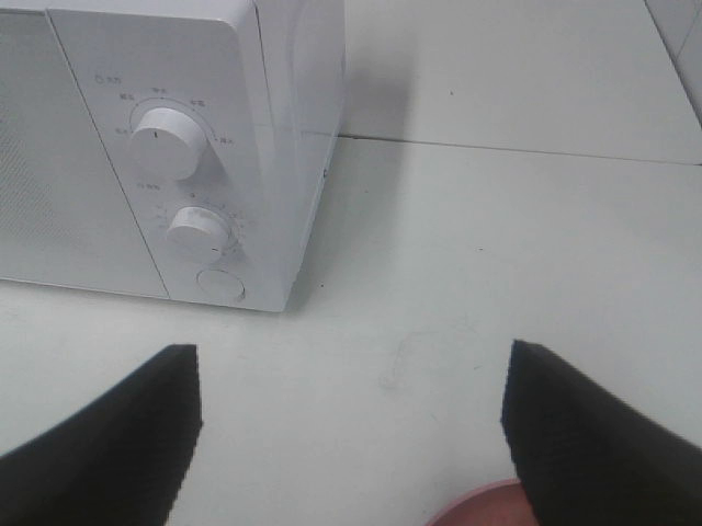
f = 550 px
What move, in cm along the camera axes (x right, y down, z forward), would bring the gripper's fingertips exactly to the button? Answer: -9.7, 0.1, 28.5
